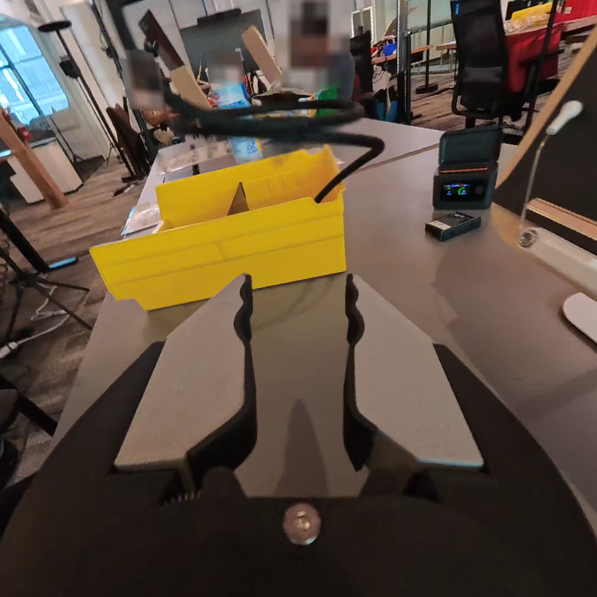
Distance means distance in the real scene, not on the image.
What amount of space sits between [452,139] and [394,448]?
494 mm

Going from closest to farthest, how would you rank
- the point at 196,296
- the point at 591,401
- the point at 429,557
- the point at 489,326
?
the point at 429,557 < the point at 591,401 < the point at 489,326 < the point at 196,296

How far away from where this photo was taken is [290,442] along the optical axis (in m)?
0.227

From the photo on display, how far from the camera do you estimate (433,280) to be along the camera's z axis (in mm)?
338

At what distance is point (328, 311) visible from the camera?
1.099 feet

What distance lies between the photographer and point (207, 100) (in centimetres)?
162.6

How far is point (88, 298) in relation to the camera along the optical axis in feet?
7.090

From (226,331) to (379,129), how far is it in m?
0.982

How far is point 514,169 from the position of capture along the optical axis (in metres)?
0.242

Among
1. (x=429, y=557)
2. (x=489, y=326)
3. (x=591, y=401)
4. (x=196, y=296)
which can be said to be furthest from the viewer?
(x=196, y=296)

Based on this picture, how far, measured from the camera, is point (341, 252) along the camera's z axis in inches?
14.30

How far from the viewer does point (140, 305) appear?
0.399 metres

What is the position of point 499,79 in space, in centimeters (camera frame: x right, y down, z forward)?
(124.6, -135.4, 198.3)

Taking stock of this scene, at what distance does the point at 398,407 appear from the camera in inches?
2.87

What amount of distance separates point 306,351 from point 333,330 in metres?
0.036

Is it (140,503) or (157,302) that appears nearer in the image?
(140,503)

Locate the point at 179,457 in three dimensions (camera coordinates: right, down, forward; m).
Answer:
(-0.024, 0.032, 0.062)

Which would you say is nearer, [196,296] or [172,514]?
[172,514]

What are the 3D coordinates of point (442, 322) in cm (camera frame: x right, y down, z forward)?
(13.1, 2.2, 28.6)

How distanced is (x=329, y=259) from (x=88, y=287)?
2.482 meters

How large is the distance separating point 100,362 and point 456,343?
0.363m
